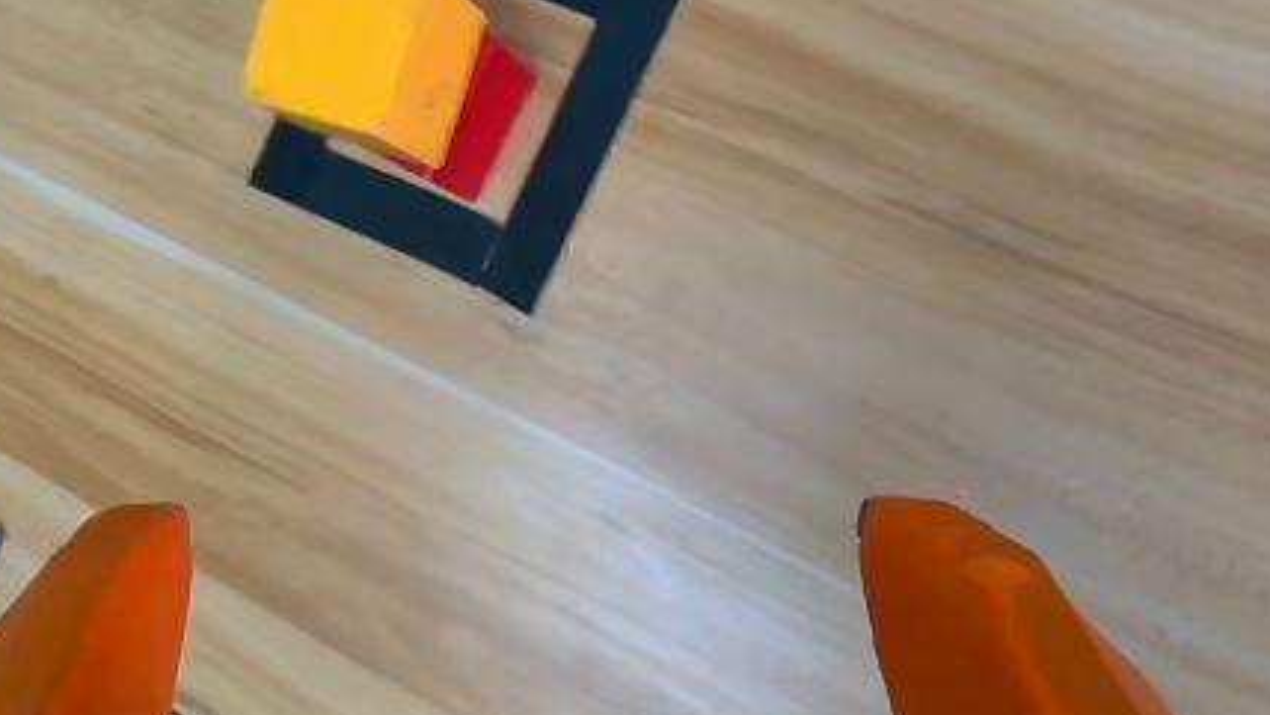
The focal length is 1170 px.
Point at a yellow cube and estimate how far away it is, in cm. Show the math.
Position in the image: (366, 37)
Opposite edges: (259, 9), (470, 79)
Size in pixels = sqrt((470 - 259)^2 + (79 - 9)^2) = 222 px
Real size ≈ 5.3 cm
Distance = focal length * real size / size in pixels = 1170 * 5.3 / 222 = 27.9 cm
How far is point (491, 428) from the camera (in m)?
0.344
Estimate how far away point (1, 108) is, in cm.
38.9
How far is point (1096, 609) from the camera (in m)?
0.297
